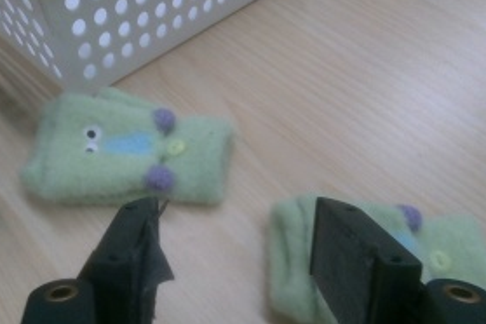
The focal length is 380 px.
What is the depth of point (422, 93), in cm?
26.1
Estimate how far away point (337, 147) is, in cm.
23.6
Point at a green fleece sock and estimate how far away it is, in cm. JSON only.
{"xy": [119, 152], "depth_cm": 21.0}
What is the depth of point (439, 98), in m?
0.258
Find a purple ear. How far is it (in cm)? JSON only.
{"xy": [164, 117], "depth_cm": 22.1}
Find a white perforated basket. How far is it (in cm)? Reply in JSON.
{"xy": [89, 33], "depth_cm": 21.6}
